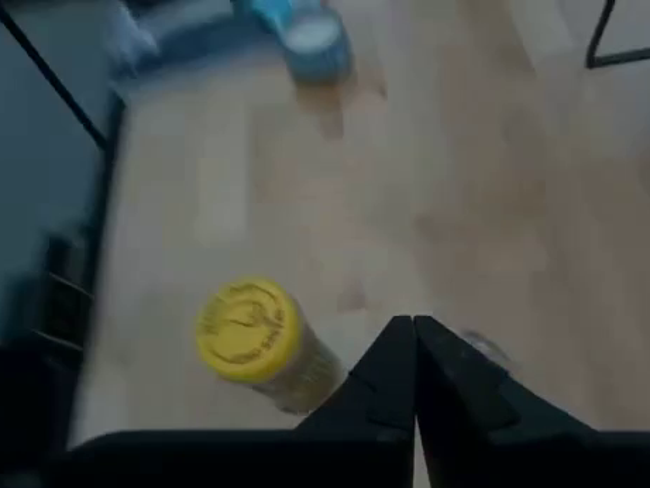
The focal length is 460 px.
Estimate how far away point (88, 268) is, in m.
0.361
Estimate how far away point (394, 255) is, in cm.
33.7
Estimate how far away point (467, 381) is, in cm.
7.1
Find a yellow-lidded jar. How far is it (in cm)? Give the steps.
Pixel: (262, 350)
Edge pixels: (234, 382), (301, 315)
Size in the image = sqrt((301 - 234)^2 + (382 - 315)^2) = 95 px
Physical size ≈ 4.1 cm
Depth = focal length * physical size / size in the image = 460 * 4.1 / 95 = 19.9 cm
